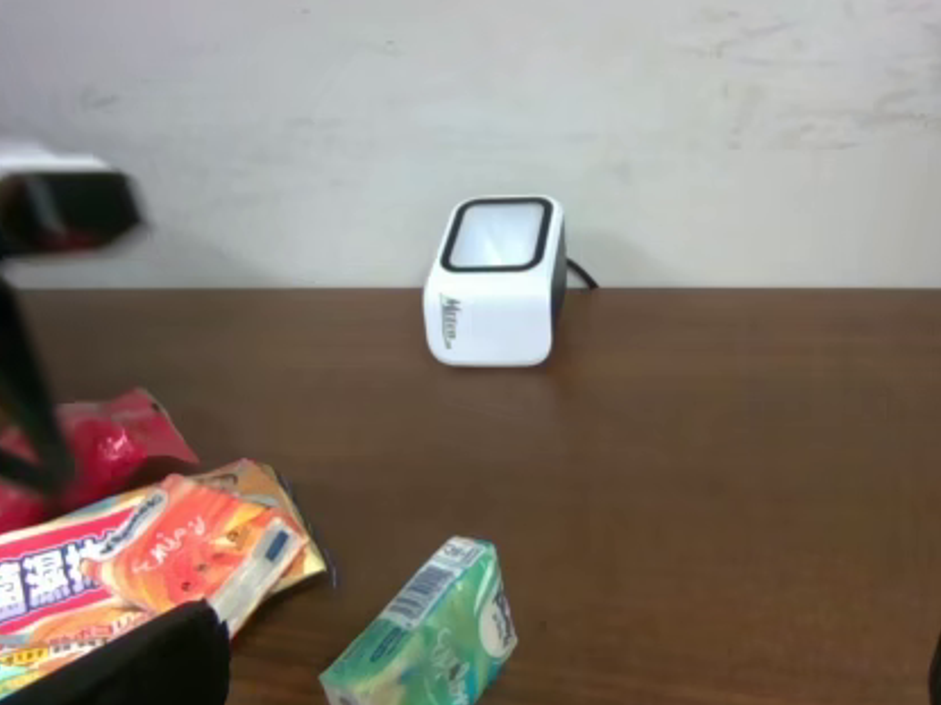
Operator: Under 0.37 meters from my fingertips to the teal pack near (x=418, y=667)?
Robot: Yep
